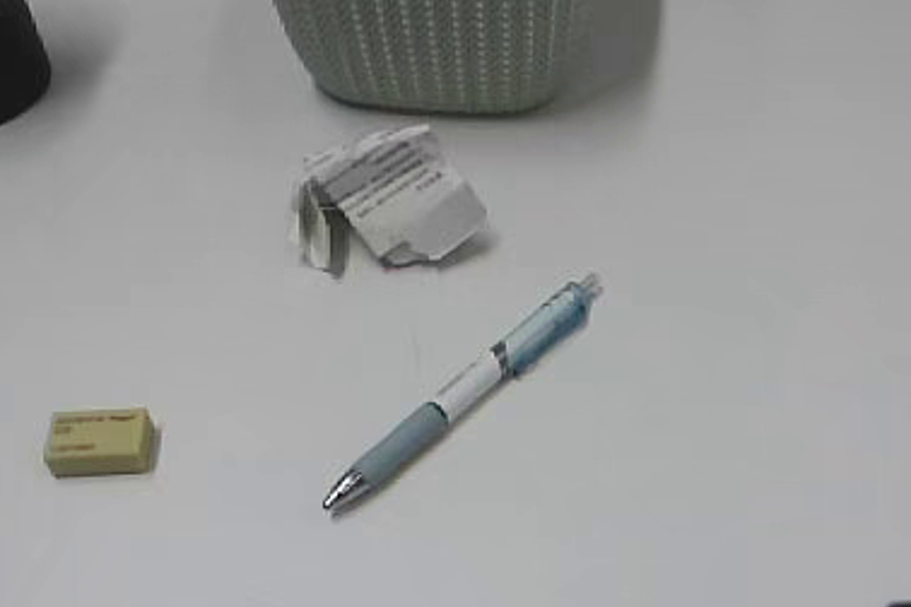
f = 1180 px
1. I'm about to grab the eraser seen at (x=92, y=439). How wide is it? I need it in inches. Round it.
1 inch
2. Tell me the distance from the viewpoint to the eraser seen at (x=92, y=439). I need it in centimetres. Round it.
40 centimetres
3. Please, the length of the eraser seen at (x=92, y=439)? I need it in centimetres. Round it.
3 centimetres
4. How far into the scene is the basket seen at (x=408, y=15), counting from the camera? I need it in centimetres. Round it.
48 centimetres
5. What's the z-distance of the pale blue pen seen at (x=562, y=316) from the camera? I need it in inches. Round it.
18 inches
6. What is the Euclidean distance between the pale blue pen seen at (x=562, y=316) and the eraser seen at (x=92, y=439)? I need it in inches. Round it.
7 inches
